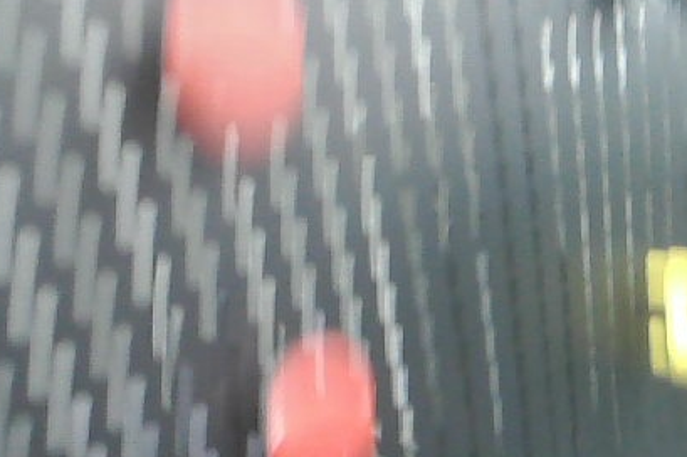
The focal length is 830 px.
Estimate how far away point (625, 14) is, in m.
0.346
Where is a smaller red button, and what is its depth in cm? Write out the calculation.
Pixel: (321, 414)
Opposite edges: (265, 419), (374, 414)
Size in pixels = sqrt((374 - 265)^2 + (419 - 414)^2) = 109 px
Real size ≈ 3.4 cm
Distance from the camera = focal length * real size / size in pixels = 830 * 3.4 / 109 = 25.9 cm
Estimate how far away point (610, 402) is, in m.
0.382
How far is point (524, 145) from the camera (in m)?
0.322
